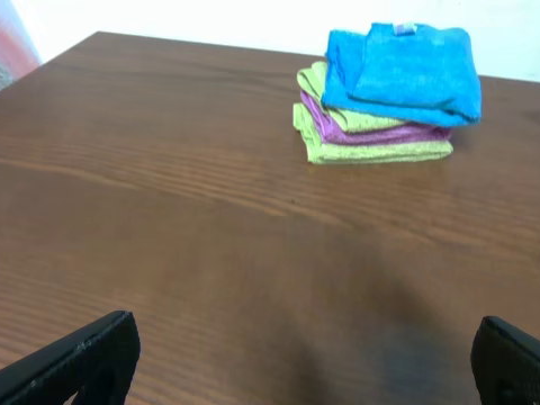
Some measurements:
Pixel <30, 294>: more than 5 in from the lens or not? Return JSON. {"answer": true}
Which is the more distant of pixel <143, 116> and pixel <8, 50>? Return JSON. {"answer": "pixel <8, 50>"}
Is pixel <104, 78> out past 50 in from the camera? Return JSON. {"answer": false}
Which is closer to the camera if you compare pixel <266, 334> and pixel <116, 140>? Return JSON. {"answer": "pixel <266, 334>"}
What is the distance between the camera and pixel <83, 356>? Measure in inches. Return JSON. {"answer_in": 3.1}
